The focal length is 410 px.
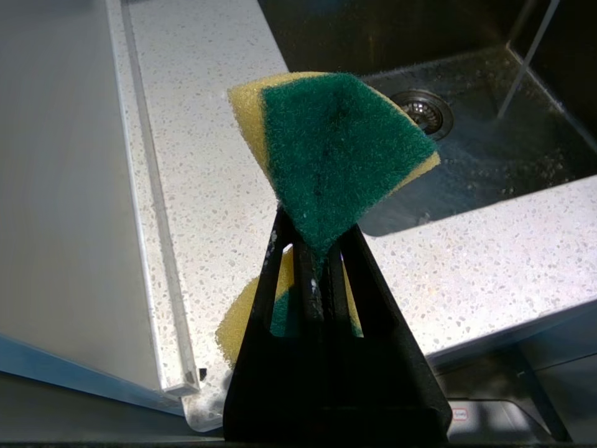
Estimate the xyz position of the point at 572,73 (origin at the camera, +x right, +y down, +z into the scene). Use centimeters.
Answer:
(45.4, -24.9, 69.4)

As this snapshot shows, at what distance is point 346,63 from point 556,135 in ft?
1.206

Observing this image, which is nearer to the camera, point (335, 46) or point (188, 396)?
point (188, 396)

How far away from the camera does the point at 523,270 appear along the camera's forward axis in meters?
0.327

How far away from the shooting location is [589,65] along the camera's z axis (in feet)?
2.184

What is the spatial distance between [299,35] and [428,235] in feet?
1.437

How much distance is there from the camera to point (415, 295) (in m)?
0.315

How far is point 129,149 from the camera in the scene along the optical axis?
380 millimetres

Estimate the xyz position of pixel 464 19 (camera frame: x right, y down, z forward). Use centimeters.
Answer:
(28.2, -34.8, 70.5)

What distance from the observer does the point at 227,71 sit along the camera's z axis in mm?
453

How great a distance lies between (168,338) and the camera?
0.940 ft

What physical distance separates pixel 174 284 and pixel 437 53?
0.660 m

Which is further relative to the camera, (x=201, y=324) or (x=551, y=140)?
(x=551, y=140)

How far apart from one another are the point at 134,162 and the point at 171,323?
6.48 inches

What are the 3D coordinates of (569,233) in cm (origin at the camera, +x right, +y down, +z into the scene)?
(22.3, 0.8, 34.3)

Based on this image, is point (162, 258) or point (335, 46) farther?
point (335, 46)

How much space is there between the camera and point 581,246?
0.338 meters

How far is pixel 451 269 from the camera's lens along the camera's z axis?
326 millimetres

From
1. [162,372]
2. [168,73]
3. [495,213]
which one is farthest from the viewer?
[168,73]

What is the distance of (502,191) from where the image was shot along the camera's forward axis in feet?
2.070

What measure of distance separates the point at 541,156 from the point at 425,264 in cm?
46.5

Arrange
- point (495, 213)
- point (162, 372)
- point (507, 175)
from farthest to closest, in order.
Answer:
1. point (507, 175)
2. point (495, 213)
3. point (162, 372)

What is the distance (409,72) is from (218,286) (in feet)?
1.972
